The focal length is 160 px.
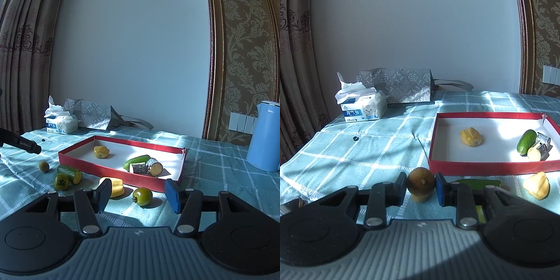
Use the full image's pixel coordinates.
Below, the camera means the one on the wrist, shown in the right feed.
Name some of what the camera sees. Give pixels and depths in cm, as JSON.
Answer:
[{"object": "tissue pack", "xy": [362, 107], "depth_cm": 45.9}, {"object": "round brown fruit", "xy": [421, 182], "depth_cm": 12.7}, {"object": "cucumber", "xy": [526, 142], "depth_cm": 26.6}, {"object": "patterned bag", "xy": [401, 86], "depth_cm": 54.4}, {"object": "red box", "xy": [502, 168], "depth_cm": 23.3}]

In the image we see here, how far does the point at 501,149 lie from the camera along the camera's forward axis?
30.1 centimetres

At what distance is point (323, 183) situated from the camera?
26.8 centimetres

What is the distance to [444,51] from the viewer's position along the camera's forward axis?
2.311 ft

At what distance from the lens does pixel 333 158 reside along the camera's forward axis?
336 mm

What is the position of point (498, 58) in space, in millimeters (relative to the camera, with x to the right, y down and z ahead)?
(390, -403, 650)

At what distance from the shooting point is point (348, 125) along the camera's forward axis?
0.485 metres

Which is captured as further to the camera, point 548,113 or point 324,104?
point 324,104

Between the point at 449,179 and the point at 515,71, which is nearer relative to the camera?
the point at 449,179

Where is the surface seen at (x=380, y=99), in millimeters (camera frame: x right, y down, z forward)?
(-126, -127, 486)

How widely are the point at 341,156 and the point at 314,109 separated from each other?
74.7 centimetres

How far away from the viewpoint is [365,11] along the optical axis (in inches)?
25.20

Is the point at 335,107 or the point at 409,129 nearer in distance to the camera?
the point at 409,129

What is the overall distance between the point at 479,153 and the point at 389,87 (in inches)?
15.66

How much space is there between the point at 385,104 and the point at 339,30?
693mm

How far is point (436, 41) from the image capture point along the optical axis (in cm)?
68.6

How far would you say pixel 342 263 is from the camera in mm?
37

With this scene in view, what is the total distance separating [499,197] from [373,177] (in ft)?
0.789
